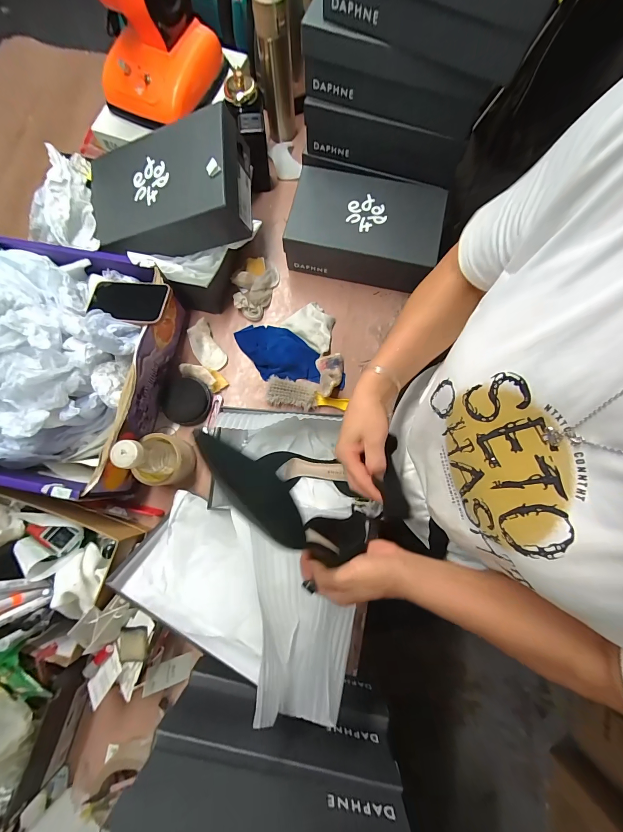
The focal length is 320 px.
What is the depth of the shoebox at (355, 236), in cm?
67.5
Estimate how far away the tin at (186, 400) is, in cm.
63.9
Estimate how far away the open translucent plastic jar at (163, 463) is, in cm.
59.4
